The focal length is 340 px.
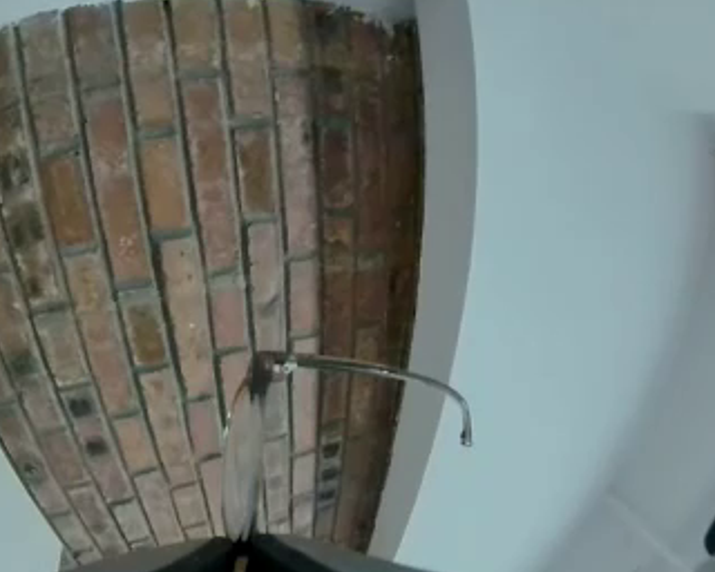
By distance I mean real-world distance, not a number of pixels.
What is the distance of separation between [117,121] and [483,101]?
0.412 meters

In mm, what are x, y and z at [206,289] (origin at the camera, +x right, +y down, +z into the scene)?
(-193, -2, 413)

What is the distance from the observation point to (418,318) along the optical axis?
55.2 centimetres

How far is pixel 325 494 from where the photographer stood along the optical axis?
65.0 cm

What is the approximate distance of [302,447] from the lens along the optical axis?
574mm

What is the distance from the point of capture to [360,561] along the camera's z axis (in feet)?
0.228

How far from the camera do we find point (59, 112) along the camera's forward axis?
0.278m

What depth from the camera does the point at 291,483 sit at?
585 millimetres

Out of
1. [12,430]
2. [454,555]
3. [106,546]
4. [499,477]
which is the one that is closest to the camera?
[12,430]

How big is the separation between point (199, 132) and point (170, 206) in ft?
0.317

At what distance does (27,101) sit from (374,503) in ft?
3.319

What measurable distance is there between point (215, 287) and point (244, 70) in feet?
0.919

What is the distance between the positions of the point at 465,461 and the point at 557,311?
0.296 meters

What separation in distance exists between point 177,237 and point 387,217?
312 mm

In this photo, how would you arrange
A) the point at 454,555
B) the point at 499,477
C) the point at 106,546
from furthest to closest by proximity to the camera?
the point at 454,555
the point at 499,477
the point at 106,546

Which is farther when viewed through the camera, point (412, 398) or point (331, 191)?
point (412, 398)

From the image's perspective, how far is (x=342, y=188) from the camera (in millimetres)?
497

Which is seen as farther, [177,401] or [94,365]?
[177,401]

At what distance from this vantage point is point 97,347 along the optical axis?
1.111 feet

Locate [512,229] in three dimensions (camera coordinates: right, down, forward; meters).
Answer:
(0.203, -0.078, 0.463)

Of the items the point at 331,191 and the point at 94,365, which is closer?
the point at 94,365

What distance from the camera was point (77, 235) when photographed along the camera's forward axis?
30.9 cm

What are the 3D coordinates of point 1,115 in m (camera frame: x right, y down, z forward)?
(-0.361, -0.228, 0.238)
